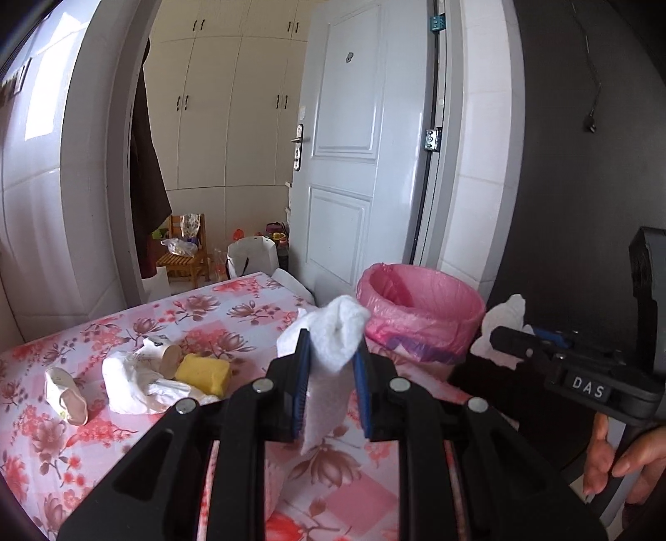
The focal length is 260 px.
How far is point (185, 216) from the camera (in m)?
1.597
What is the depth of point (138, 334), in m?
0.340
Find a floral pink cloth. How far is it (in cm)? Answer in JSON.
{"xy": [341, 491], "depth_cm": 18.2}
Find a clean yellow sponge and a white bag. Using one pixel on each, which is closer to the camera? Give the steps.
Clean yellow sponge: pixel (209, 374), depth ≈ 26.6 cm
White bag: pixel (250, 254), depth ≈ 159.0 cm
Compare the depths: 26.6 < 159.0
Closer to the camera: clean yellow sponge
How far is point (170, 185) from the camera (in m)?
1.730
